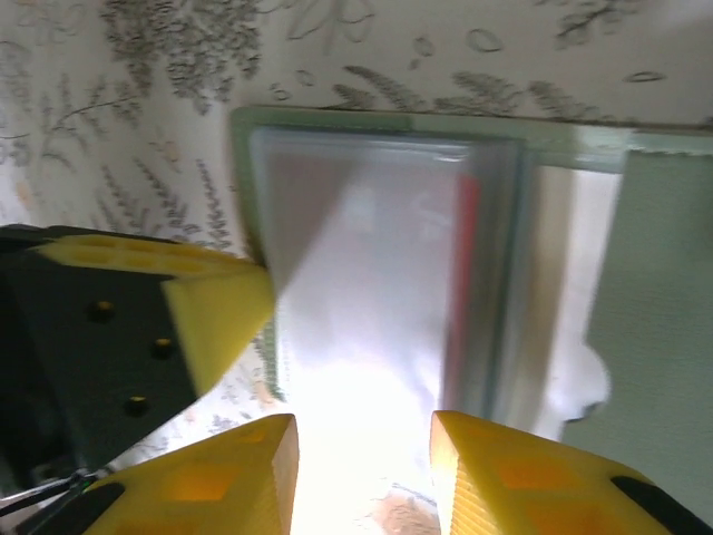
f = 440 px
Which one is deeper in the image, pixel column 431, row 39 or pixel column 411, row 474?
Pixel column 411, row 474.
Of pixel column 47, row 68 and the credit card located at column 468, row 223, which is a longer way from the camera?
Pixel column 47, row 68.
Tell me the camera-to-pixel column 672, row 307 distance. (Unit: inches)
3 inches.
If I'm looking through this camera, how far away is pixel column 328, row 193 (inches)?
4 inches.
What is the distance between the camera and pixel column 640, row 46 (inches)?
3 inches.
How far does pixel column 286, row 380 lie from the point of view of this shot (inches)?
6 inches.
